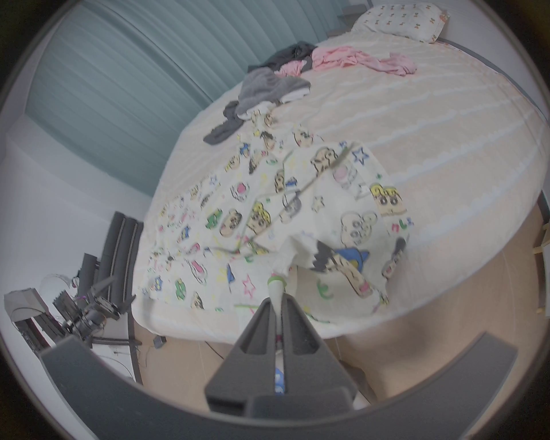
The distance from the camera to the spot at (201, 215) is 32.3 centimetres.
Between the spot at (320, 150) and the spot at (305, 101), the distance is 23.0 centimetres.
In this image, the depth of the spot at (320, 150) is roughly 20.1 centimetres.
